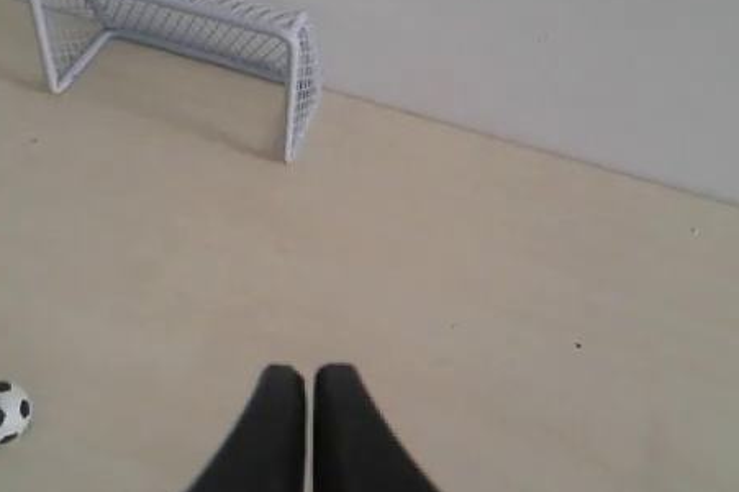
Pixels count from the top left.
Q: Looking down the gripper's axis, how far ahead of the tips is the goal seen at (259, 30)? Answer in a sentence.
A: I'd say 42.6 centimeters.
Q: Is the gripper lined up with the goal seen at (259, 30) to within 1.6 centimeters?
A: No.
